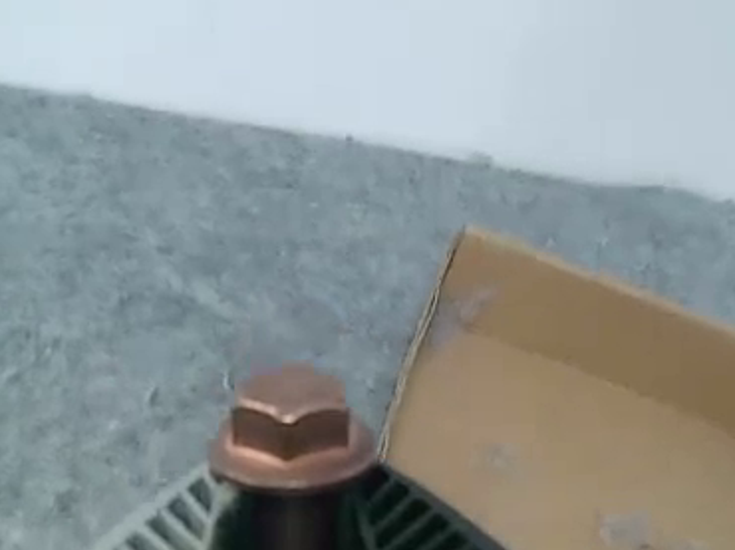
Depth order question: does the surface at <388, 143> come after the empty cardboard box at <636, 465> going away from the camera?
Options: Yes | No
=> Yes
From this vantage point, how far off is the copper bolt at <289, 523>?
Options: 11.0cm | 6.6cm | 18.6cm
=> 11.0cm
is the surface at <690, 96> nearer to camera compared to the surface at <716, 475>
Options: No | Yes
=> No
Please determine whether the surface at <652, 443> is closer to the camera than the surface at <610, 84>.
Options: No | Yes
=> Yes
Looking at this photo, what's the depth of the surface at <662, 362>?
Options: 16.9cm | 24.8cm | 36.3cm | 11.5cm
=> 36.3cm
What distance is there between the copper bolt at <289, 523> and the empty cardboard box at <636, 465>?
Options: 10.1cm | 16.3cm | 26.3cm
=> 26.3cm
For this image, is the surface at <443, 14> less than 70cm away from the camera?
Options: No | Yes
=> Yes
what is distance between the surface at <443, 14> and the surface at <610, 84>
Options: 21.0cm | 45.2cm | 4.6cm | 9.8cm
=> 9.8cm
